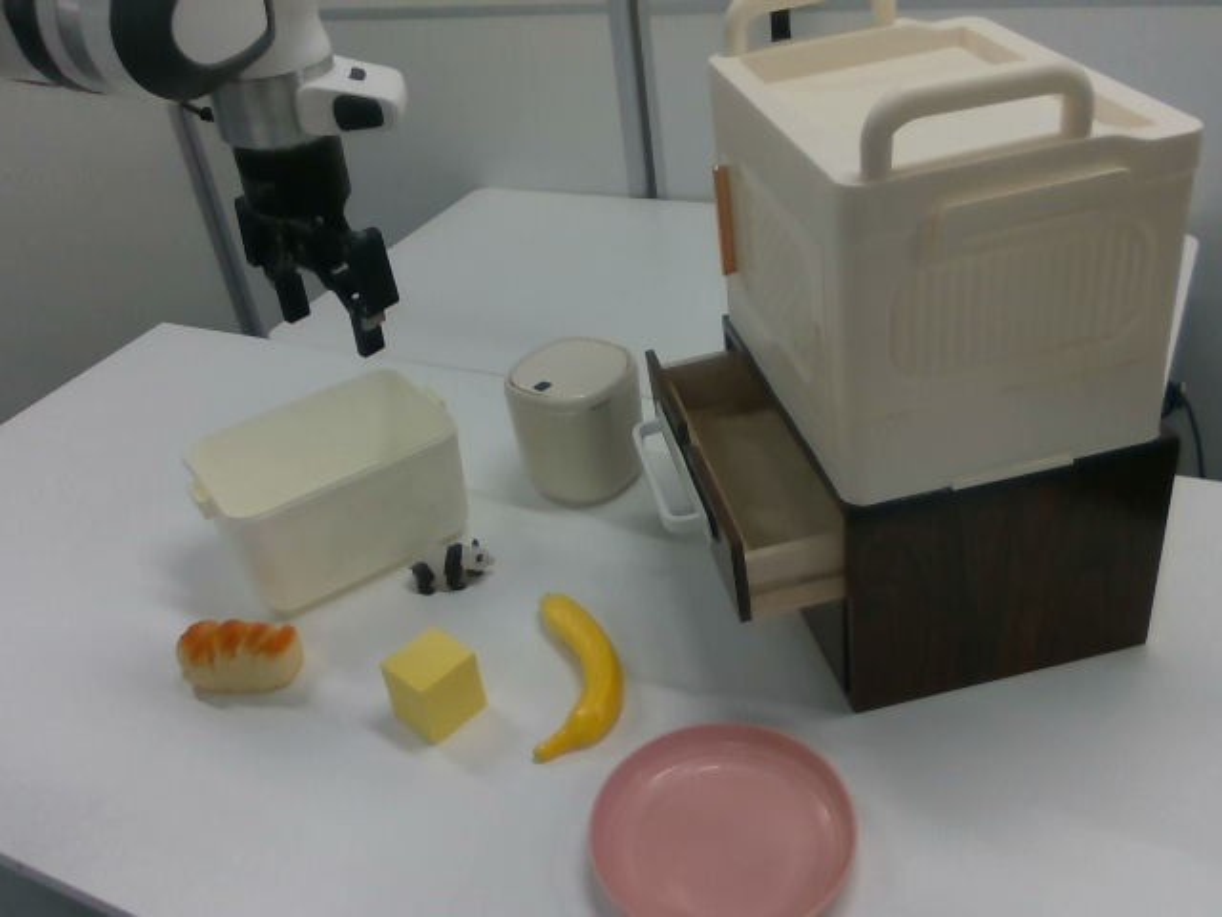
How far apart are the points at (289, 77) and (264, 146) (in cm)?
5.7
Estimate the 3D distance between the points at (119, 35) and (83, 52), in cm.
3.5
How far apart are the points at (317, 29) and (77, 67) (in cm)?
15.9
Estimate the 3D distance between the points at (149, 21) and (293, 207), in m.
0.18
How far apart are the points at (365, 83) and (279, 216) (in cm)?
11.2
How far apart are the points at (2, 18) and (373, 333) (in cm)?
30.8
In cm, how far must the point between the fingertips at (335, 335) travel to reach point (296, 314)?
4.4
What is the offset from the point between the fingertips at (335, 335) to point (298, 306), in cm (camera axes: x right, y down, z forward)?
-3.4, -2.5, 1.8
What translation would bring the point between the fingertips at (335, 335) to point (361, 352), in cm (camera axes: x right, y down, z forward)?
2.9, 1.7, -3.5
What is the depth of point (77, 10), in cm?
65.6
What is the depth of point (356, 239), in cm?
81.8
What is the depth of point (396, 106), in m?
0.79
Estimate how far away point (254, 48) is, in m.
0.71
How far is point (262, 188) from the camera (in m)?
0.81
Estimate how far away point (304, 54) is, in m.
0.76
